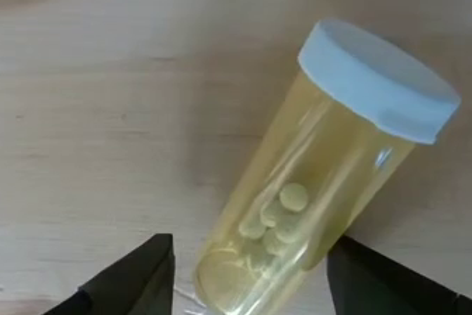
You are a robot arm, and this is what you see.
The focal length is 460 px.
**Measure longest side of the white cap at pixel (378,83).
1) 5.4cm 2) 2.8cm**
2

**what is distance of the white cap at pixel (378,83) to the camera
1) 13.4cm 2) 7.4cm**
2

